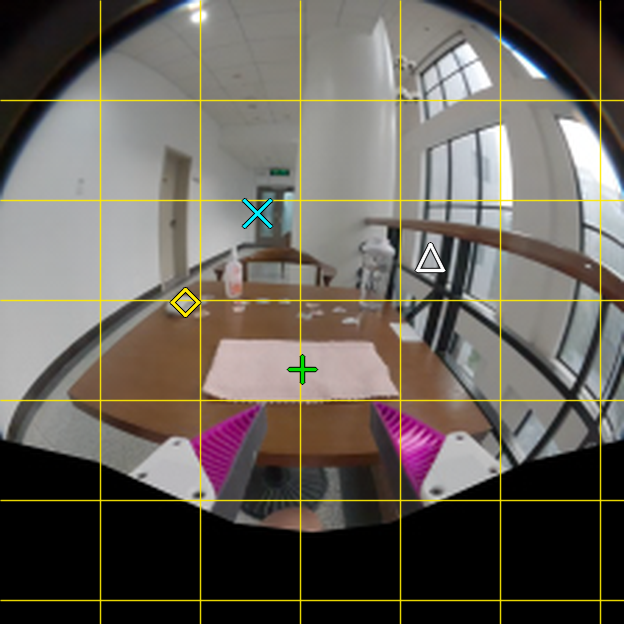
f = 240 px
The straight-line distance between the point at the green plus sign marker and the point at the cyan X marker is 8.0 metres.
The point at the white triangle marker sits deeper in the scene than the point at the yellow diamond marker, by 4.5 metres.
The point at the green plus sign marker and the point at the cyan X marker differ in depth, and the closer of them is the point at the green plus sign marker.
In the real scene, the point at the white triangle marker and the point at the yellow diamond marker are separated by 5.5 metres, point to point.
